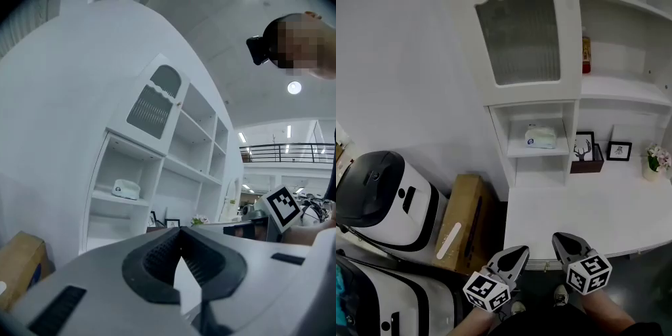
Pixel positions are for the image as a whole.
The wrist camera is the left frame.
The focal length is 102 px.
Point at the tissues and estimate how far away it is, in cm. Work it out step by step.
Pixel: (125, 190)
Opposite edges: (113, 186), (139, 193)
Span in pixels = √((139 - 113)² + (193 - 186)²) = 27 px
Real span ≈ 11.9 cm
Distance = focal length · real span / span in pixels = 102 · 11.9 / 27 = 45.0 cm
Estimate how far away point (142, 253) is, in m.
0.06
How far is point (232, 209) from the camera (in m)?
1.62
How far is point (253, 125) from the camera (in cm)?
408.1
